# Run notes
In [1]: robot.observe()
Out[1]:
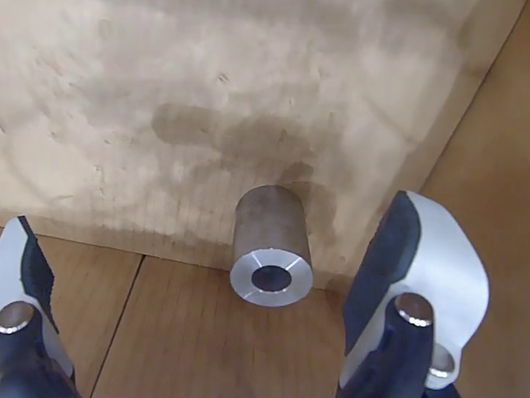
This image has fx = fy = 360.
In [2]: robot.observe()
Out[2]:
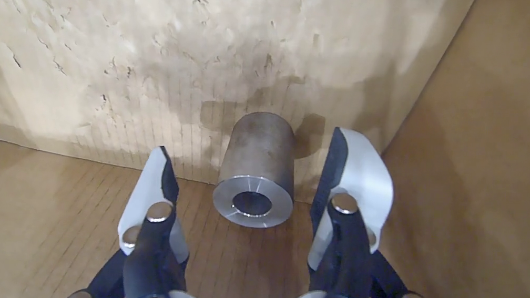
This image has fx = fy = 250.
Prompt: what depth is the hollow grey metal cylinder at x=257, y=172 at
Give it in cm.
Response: 11.8

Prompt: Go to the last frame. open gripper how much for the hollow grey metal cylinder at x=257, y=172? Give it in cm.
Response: 3.7

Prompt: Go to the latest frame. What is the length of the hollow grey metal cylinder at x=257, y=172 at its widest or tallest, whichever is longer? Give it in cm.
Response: 6.4

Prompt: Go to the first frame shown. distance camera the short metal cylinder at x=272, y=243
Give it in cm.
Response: 16.9

